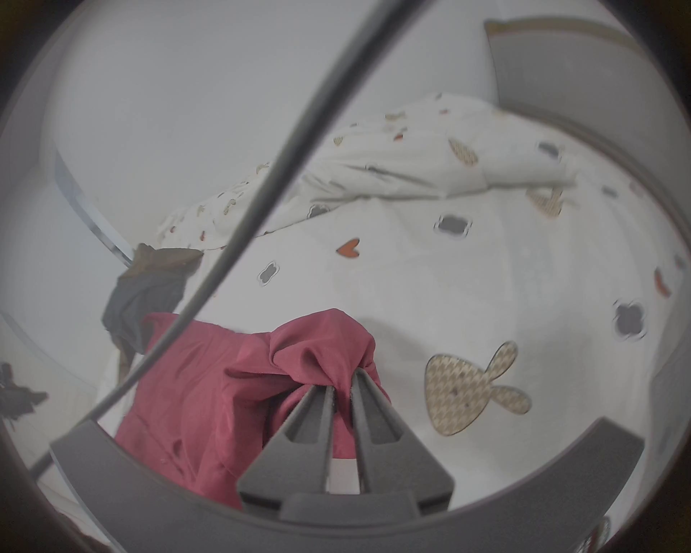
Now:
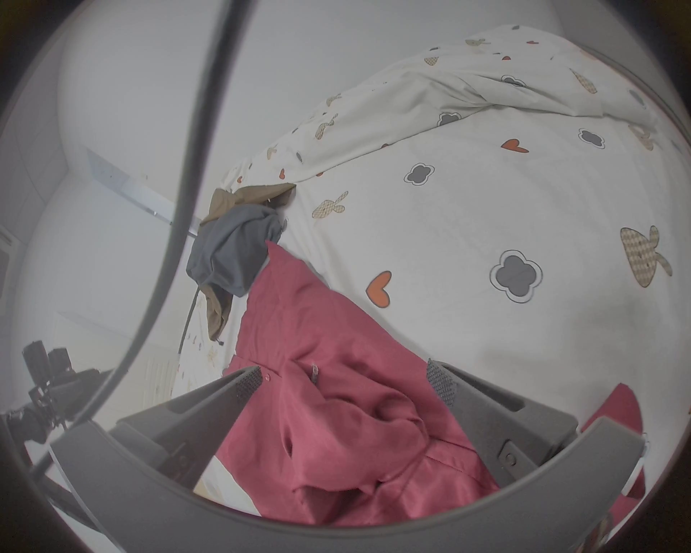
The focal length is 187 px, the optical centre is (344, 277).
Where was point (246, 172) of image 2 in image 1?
[178, 224]
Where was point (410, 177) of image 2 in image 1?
[262, 276]
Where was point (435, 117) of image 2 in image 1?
[306, 210]
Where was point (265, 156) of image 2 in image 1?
[196, 212]
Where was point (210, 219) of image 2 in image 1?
[127, 275]
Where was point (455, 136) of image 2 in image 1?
[312, 233]
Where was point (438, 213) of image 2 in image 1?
[259, 320]
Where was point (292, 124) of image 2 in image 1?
[227, 184]
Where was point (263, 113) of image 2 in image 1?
[203, 169]
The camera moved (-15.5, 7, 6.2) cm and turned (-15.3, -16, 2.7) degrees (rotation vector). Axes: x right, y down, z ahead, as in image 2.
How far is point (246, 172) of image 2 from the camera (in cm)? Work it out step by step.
Same point in image 1: (178, 224)
Lens distortion: too large to triangulate
Depth ≈ 81.2 cm
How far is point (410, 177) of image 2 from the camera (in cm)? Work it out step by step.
Same point in image 1: (262, 276)
Lens distortion: too large to triangulate
Depth ≈ 25.4 cm
